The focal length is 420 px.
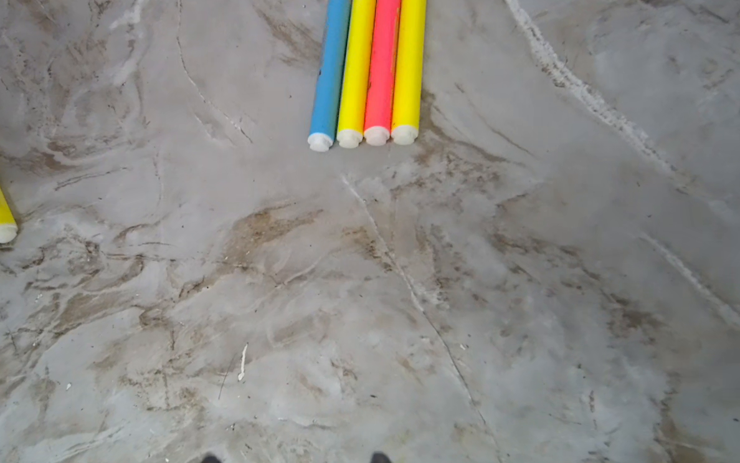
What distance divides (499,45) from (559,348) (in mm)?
168

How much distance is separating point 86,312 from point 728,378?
34.1 cm

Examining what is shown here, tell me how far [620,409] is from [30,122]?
39.8 cm

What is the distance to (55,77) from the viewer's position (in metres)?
0.277

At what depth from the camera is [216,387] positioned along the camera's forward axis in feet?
0.739

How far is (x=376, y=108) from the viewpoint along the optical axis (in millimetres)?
252

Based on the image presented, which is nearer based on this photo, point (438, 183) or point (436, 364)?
point (436, 364)

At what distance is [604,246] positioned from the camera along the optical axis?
245 mm

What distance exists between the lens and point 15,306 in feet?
0.774

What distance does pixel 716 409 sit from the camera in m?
0.226

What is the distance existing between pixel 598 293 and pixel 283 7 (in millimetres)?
252

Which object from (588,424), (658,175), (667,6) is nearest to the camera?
(588,424)

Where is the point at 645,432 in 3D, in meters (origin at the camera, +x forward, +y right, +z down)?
(0.223, 0.125, 0.089)

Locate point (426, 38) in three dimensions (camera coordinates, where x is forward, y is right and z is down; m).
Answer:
(0.278, 0.032, -0.114)

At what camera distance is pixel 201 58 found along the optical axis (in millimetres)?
278

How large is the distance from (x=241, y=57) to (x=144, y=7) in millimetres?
93

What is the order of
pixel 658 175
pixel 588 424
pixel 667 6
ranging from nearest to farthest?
pixel 588 424 → pixel 658 175 → pixel 667 6

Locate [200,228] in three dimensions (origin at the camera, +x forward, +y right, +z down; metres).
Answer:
(0.248, -0.107, -0.002)

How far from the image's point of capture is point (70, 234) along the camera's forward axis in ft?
0.812

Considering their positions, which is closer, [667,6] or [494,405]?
[494,405]

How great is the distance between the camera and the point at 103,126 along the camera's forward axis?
267mm

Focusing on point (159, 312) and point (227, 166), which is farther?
point (227, 166)

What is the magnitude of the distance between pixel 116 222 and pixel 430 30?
23.3 cm
